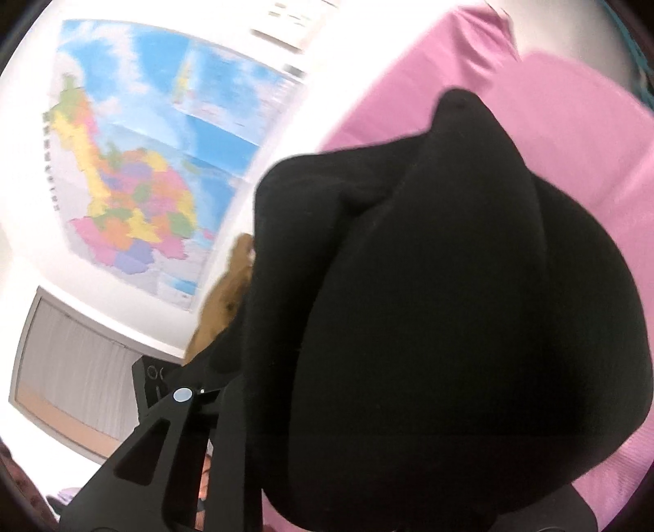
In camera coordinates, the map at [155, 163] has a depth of 0.392 m.
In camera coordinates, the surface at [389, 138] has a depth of 0.335 m.
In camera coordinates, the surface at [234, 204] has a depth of 0.491 m.
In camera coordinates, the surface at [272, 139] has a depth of 0.377 m.
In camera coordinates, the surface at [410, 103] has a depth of 0.286 m.
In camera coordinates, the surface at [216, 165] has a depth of 0.417 m.
